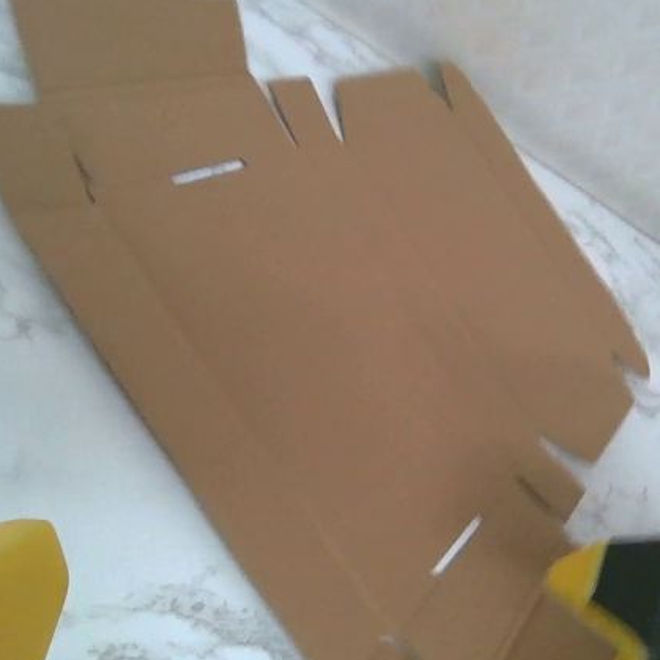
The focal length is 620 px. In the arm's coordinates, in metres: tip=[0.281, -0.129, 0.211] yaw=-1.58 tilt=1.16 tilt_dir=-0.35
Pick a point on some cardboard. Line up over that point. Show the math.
Cardboard: at (350, 328)
Going straight down, the gripper lands at: (55, 646)
Offset right in the picture ≈ 0.128 m
Offset up in the picture ≈ 0.196 m
Picture right, in the arm's axes = (cos(yaw), sin(yaw)) = (cos(-1.58), sin(-1.58)) = (-0.009, -1.000)
Picture up, in the arm's axes = (-sin(yaw), cos(yaw)) = (1.000, -0.009)
Move = offset right × picture right + offset up × picture up = 0.128 × (-0.009, -1.000) + 0.196 × (1.000, -0.009) = (0.195, -0.130) m
Target = tip + move = (0.281, -0.129) + (0.195, -0.130) = (0.476, -0.259) m
Length of the move = √(0.195² + (-0.130)²) = 0.234 m
Lined up already (within 0.02 m)? 0.234 ≥ 0.02, so no
